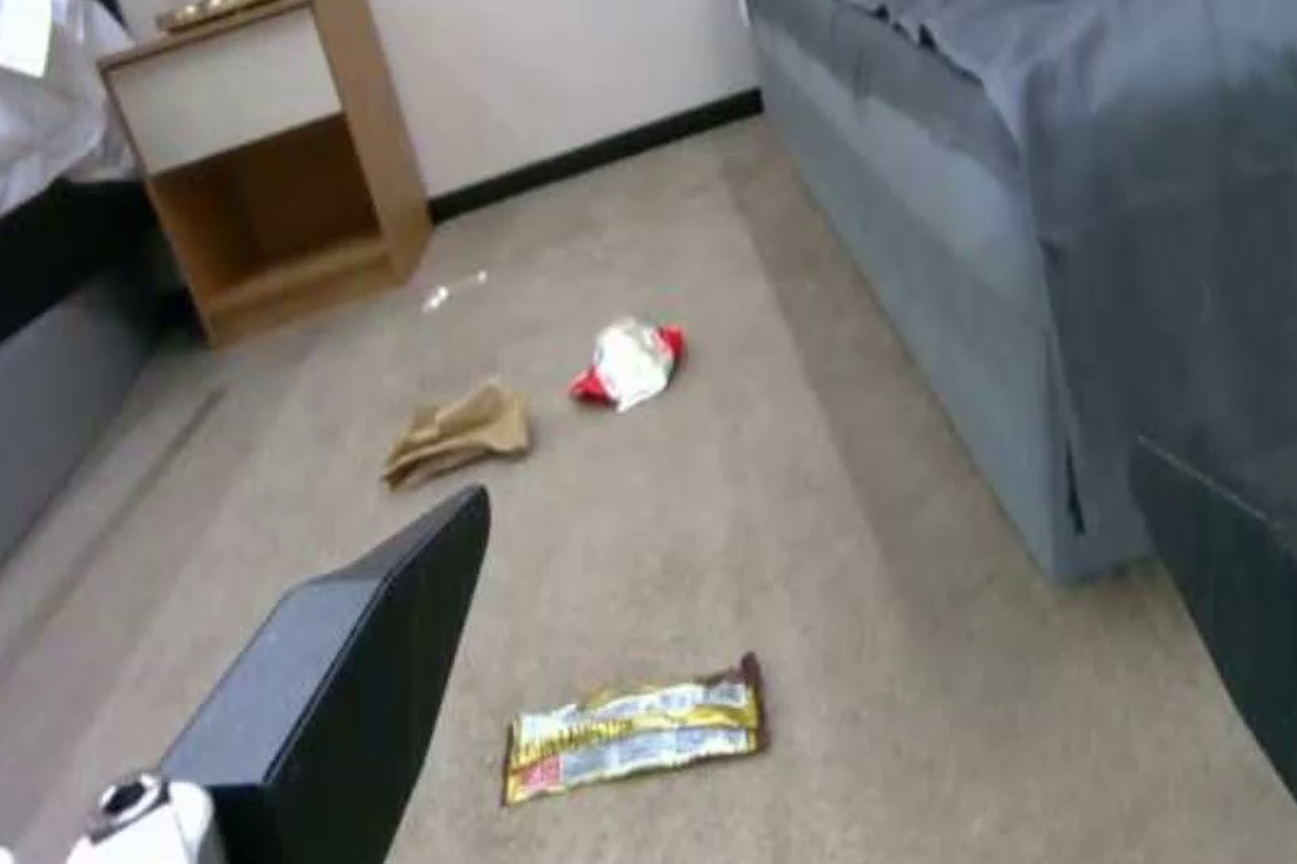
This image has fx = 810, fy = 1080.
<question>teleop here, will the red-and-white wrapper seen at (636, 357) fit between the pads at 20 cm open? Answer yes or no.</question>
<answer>Yes.</answer>
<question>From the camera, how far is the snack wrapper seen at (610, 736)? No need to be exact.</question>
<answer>~60 cm.</answer>
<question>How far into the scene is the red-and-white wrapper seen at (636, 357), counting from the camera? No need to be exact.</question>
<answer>~103 cm.</answer>
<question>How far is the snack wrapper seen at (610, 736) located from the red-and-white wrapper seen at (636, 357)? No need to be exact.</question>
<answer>~49 cm.</answer>
